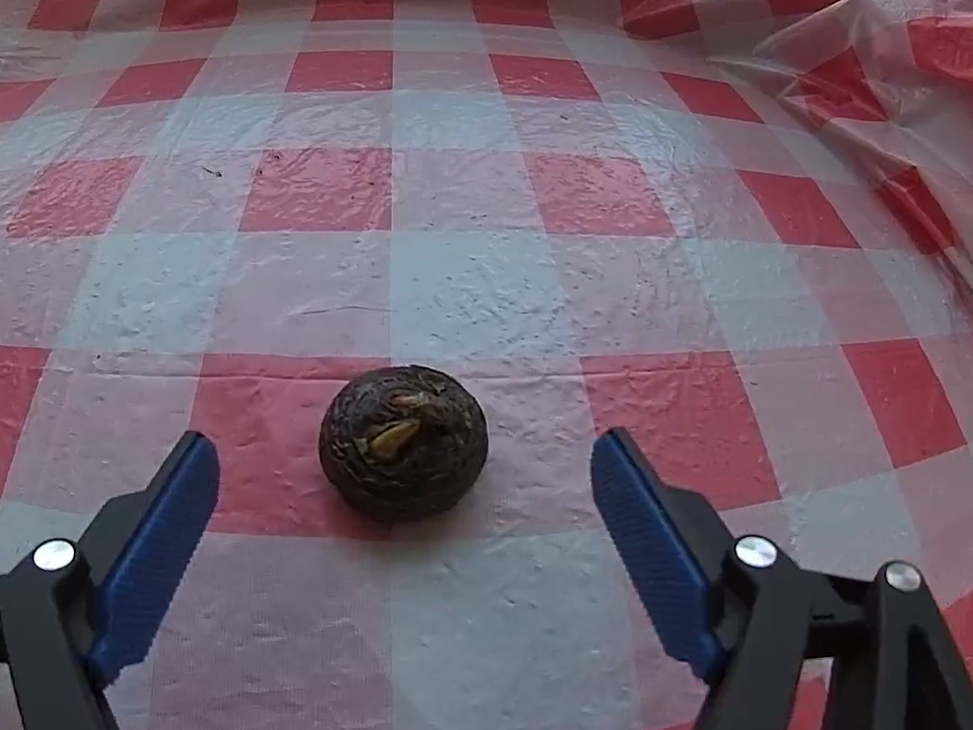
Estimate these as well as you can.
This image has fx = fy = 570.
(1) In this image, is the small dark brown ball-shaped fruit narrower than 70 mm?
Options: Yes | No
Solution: Yes
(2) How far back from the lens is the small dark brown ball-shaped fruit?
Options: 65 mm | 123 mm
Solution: 123 mm
